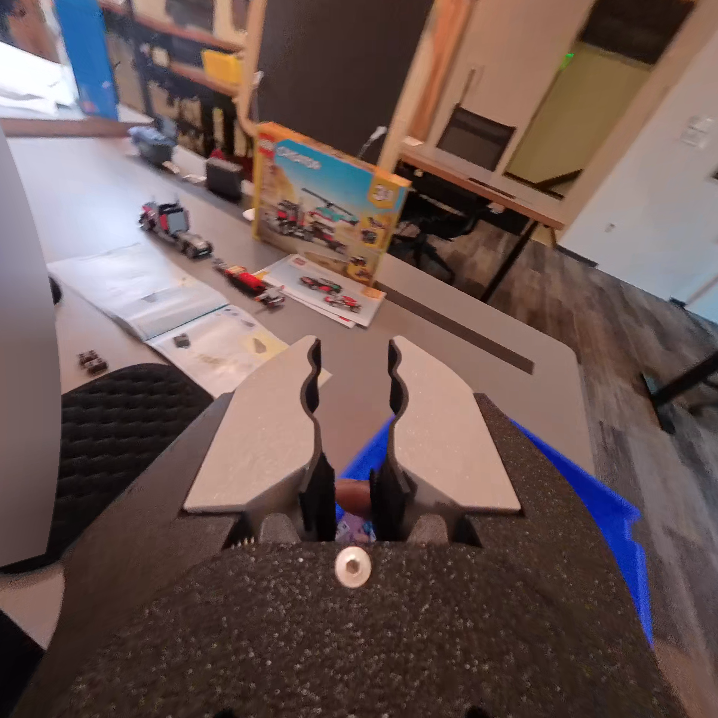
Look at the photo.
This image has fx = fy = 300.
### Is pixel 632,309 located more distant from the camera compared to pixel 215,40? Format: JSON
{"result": true}

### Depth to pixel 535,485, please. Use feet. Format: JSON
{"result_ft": 0.2}

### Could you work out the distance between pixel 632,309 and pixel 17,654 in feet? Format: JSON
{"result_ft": 14.4}

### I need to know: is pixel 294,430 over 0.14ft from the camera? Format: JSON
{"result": true}

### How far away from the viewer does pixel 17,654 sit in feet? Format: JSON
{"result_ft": 0.6}

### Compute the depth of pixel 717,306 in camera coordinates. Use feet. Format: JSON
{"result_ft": 11.8}

